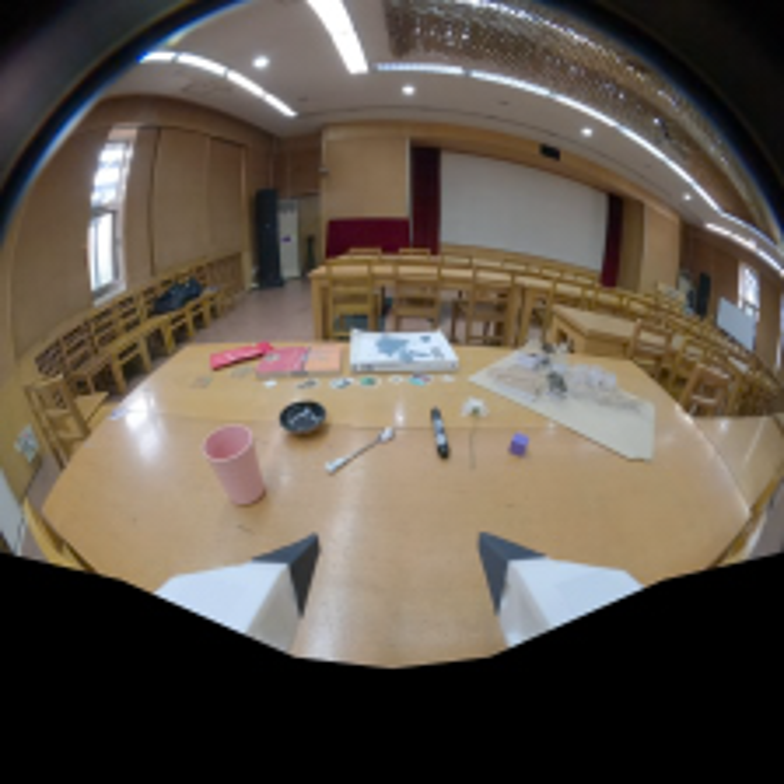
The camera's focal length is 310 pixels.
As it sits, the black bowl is 3 centimeters tall.
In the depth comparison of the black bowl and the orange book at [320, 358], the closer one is the black bowl.
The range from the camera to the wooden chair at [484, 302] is 285 centimeters.
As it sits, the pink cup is 10 centimeters tall.
